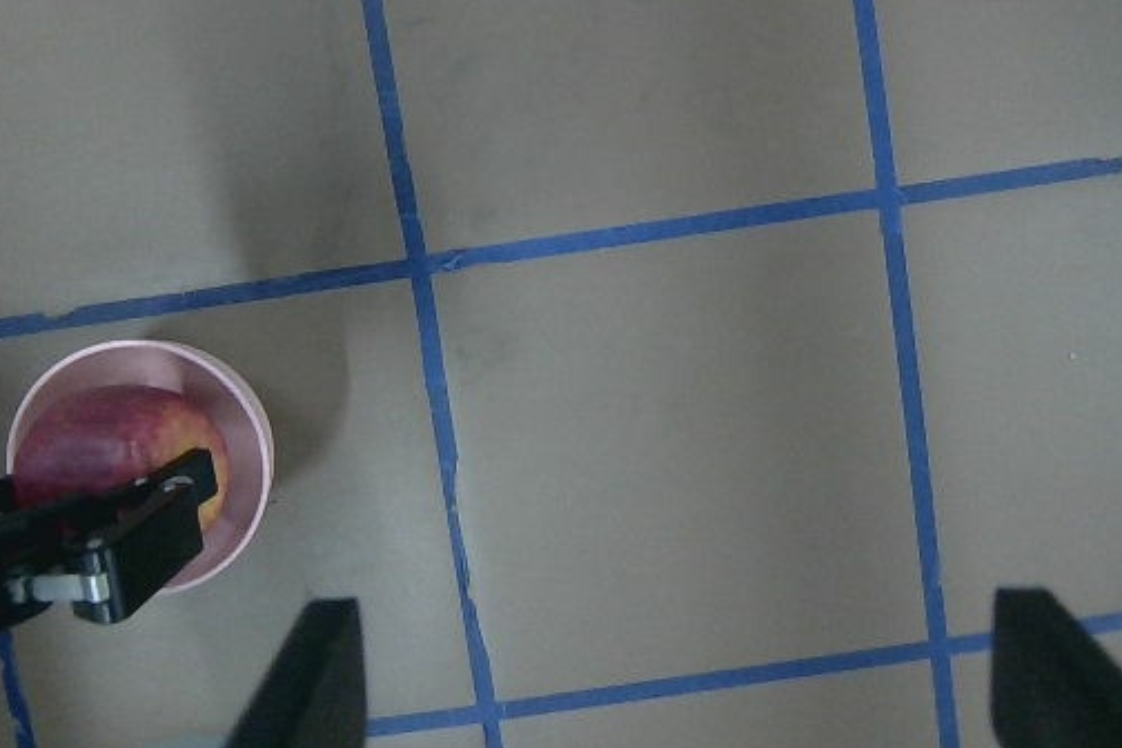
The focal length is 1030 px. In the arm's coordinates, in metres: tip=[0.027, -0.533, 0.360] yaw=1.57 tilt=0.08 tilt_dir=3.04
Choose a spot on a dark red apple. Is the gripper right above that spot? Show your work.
Dark red apple: at (103, 437)
Where the gripper would land: (619, 345)
Error right in the picture ≈ -0.219 m
Error up in the picture ≈ -0.024 m
Picture right, in the arm's axes = (cos(yaw), sin(yaw)) = (cos(1.57), sin(1.57)) = (0.001, 1.000)
Picture up, in the arm's axes = (-sin(yaw), cos(yaw)) = (-1.000, 0.001)
Move = error right × picture right + error up × picture up = -0.219 × (0.001, 1.000) + (-0.024) × (-1.000, 0.001) = (0.024, -0.219) m
Target = tip + move = (0.027, -0.533) + (0.024, -0.219) = (0.051, -0.752) m
Distance to move = √(0.024² + (-0.219)²) = 0.220 m
Lined up (within 0.02 m)? 0.220 ≥ 0.02, so no
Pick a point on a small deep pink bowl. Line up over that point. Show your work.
Small deep pink bowl: at (152, 363)
Where the gripper would land: (619, 345)
Error right in the picture ≈ -0.218 m
Error up in the picture ≈ 0.000 m
Picture right, in the arm's axes = (cos(yaw), sin(yaw)) = (cos(1.57), sin(1.57)) = (0.001, 1.000)
Picture up, in the arm's axes = (-sin(yaw), cos(yaw)) = (-1.000, 0.001)
Move = error right × picture right + error up × picture up = -0.218 × (0.001, 1.000) + 0.000 × (-1.000, 0.001) = (0.000, -0.218) m
Target = tip + move = (0.027, -0.533) + (0.000, -0.218) = (0.027, -0.751) m
Distance to move = √(0.000² + (-0.218)²) = 0.218 m
Lined up before moving (within 0.02 m)? 0.218 ≥ 0.02, so no
